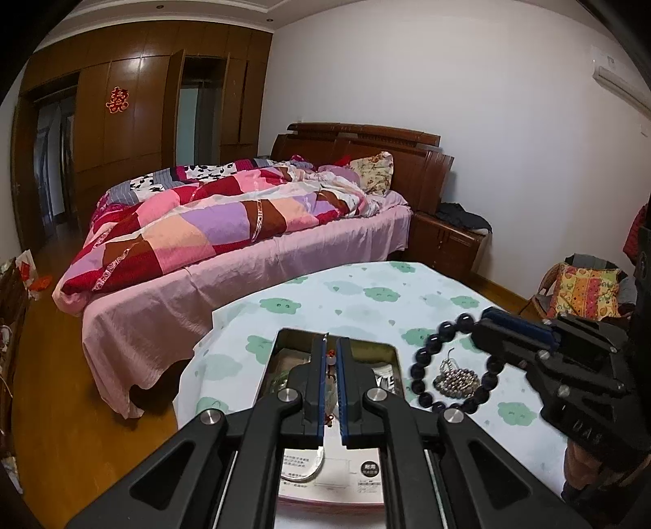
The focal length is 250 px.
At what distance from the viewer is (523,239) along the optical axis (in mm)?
1435

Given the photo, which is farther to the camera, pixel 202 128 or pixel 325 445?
pixel 202 128

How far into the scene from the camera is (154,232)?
700mm

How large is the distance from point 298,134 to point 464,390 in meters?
2.88

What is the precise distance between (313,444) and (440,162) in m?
1.94

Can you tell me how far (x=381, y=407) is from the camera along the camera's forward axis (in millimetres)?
71

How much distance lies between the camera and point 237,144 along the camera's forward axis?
2894 mm

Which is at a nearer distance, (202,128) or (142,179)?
(142,179)

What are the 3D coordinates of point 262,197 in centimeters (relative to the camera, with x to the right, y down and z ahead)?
(-30.4, -38.5, 109.1)

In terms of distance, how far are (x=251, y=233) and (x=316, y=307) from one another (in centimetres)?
61.6

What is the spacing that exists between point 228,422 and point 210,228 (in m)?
0.86

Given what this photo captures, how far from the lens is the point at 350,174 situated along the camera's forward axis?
1.68 meters

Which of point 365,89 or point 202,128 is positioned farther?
point 202,128

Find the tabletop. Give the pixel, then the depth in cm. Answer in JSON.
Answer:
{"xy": [366, 285], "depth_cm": 48.0}

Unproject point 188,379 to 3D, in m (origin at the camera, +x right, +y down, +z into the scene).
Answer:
(-0.192, 0.135, 0.286)

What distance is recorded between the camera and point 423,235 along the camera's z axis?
1643 mm

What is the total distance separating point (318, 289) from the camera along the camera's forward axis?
45.0 centimetres

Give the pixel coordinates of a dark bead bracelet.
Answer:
[423, 357]

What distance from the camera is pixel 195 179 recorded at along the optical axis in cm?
151.9
